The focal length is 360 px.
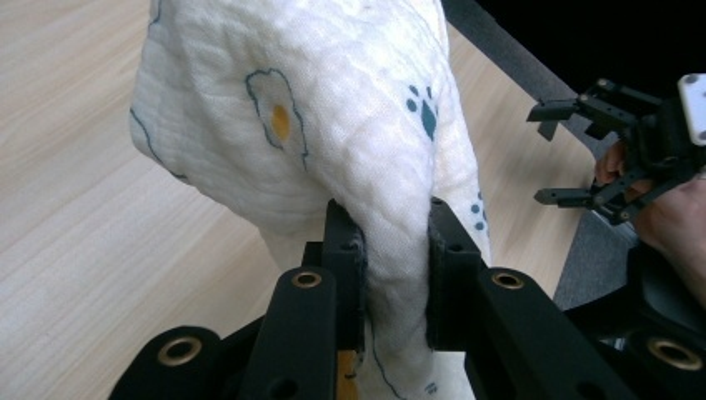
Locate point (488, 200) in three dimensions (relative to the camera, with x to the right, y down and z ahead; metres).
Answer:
(0.138, 0.000, 0.368)

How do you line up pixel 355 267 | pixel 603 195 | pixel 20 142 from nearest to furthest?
pixel 355 267 < pixel 20 142 < pixel 603 195

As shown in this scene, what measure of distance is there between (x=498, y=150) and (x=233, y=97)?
14.01 inches

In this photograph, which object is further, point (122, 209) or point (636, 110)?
point (636, 110)

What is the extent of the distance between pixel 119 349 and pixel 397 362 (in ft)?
0.71

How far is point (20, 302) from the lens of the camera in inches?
8.49

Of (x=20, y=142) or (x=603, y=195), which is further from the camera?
(x=603, y=195)

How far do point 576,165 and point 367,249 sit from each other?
440 millimetres

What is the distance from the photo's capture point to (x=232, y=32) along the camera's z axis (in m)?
0.09

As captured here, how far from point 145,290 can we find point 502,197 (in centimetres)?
33.0

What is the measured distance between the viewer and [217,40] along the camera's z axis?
0.294 feet

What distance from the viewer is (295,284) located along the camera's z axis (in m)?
0.07

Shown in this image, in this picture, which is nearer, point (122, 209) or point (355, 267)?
point (355, 267)

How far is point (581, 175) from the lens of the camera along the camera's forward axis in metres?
0.43

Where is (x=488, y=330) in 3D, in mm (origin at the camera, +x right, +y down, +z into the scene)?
(24, 23, 65)

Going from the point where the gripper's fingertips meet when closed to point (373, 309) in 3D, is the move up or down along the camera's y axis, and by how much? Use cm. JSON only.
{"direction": "down", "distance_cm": 1.9}

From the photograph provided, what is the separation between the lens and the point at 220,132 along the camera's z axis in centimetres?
10.3

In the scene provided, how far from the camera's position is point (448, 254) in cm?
7.7

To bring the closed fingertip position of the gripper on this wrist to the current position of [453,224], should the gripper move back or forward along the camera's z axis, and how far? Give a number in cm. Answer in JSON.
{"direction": "back", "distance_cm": 2.6}

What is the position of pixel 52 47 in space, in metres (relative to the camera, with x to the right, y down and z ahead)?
(-0.222, -0.113, 0.265)

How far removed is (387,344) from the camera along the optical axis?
89mm

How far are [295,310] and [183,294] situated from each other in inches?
8.60

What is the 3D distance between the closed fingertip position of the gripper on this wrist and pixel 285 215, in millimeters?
34

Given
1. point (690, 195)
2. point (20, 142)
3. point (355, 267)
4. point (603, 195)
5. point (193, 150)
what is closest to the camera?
point (355, 267)

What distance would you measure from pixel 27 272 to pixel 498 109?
17.44 inches

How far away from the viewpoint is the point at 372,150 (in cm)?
8.1

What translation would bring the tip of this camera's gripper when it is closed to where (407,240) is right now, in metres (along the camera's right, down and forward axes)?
(0.003, 0.002, -0.031)
